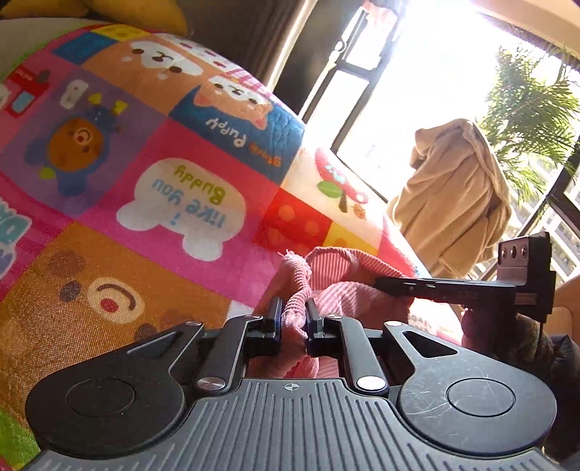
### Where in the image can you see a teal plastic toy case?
This photo doesn't show any teal plastic toy case.

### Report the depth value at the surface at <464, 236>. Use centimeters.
~87.3 cm

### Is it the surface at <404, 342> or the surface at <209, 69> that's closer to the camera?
the surface at <404, 342>

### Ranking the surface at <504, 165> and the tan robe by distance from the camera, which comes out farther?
the surface at <504, 165>

